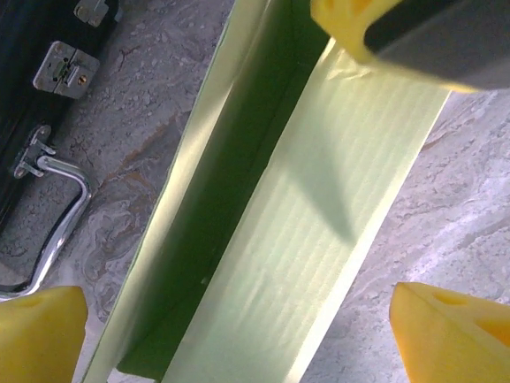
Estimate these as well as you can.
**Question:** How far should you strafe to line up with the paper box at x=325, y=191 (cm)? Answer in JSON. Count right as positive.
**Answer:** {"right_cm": 2.3}

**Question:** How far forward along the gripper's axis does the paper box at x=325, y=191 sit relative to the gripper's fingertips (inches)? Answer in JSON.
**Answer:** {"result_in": 0.4}

